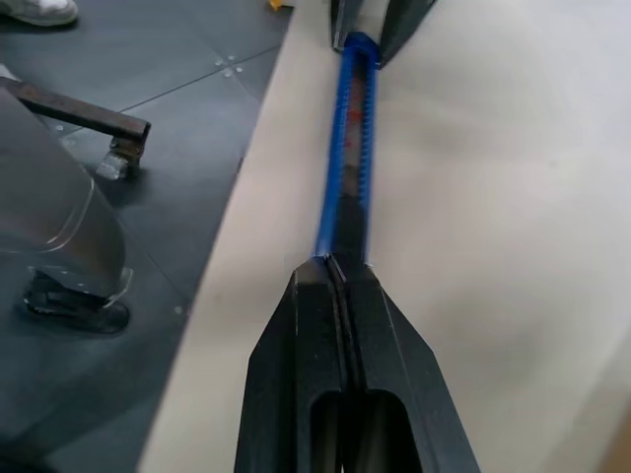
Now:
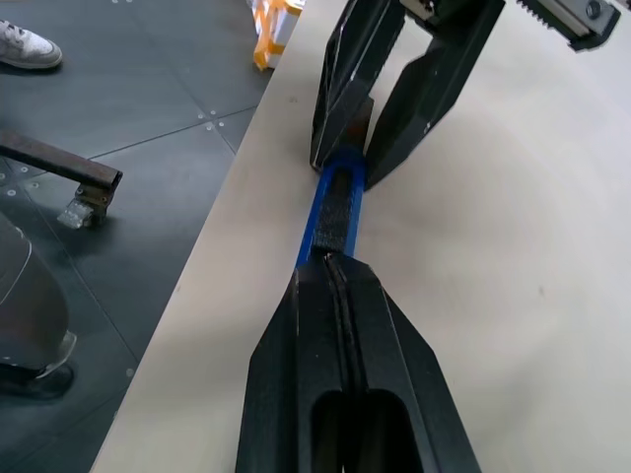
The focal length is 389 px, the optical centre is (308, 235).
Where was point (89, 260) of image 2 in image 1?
[129, 210]
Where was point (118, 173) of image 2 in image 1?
[147, 124]
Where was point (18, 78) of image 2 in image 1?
[39, 37]
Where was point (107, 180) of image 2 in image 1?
[138, 131]
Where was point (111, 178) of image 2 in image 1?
[142, 129]
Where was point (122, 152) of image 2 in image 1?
[147, 104]
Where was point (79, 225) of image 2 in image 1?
[117, 176]
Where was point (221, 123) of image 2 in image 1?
[239, 69]
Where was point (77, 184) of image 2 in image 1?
[110, 138]
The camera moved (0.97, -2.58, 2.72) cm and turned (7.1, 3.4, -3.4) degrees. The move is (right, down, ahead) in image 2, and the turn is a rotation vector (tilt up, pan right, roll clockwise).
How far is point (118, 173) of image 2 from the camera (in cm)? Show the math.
Match in image 1: (147, 124)
Lens distortion: small
Without the rotation = (147, 124) rotated by (-7.1, -3.4, 3.4) degrees = (130, 163)
Disparity in x = 130 - 118 = 12 px
Pixels from centre = 130 - 308 = -178 px
Depth = (focal length * move right - pixels from centre * move ahead) / disparity = (389 * 0.97 - (-178) * 2.72) / 12 = (377.33 - (-484.16)) / 12 = 861.49 / 12 = 71.8 cm
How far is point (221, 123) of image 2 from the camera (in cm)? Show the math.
Match in image 1: (239, 69)
Lens distortion: small
Without the rotation = (239, 69) rotated by (-7.1, -3.4, 3.4) degrees = (227, 118)
Disparity in x = 227 - 221 = 6 px, too small to triangulate
Depth ~ 94.1 cm
